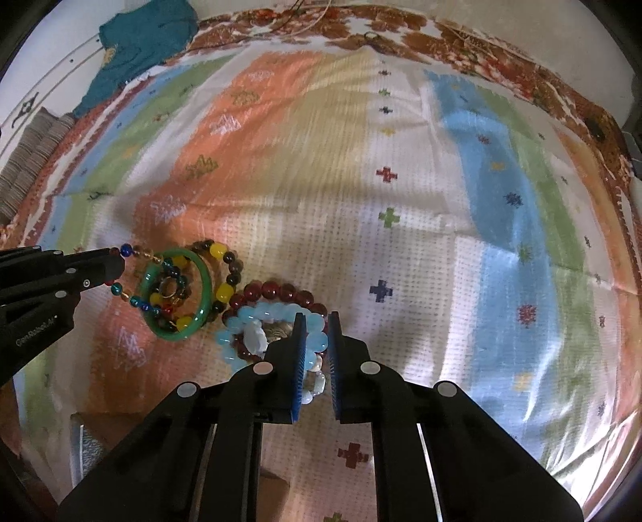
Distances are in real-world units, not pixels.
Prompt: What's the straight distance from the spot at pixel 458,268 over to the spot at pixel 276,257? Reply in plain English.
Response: About 138 millimeters, straight-line.

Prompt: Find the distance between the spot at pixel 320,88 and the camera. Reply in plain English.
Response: Maybe 277 millimeters.

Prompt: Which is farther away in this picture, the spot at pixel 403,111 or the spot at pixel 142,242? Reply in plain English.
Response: The spot at pixel 403,111, by depth.

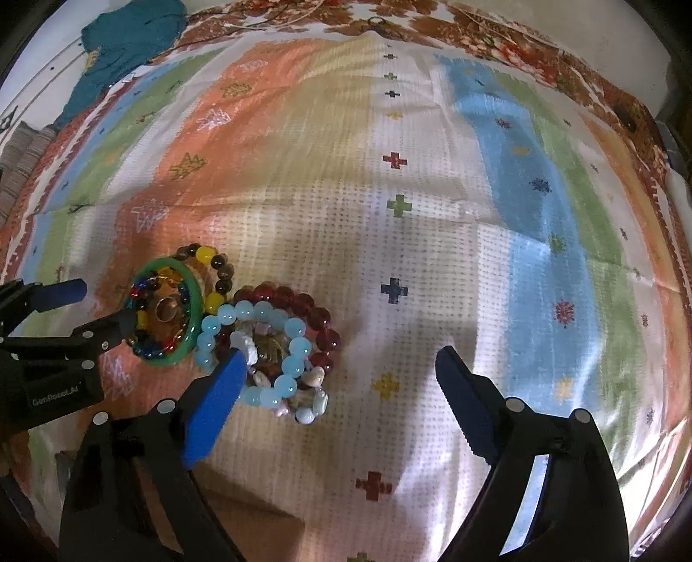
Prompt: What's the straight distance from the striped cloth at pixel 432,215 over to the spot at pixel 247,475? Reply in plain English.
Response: About 201 millimeters, straight-line.

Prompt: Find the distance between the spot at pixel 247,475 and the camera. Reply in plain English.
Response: Maybe 118 millimeters.

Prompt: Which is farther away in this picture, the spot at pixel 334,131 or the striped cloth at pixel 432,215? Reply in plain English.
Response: The spot at pixel 334,131, by depth.

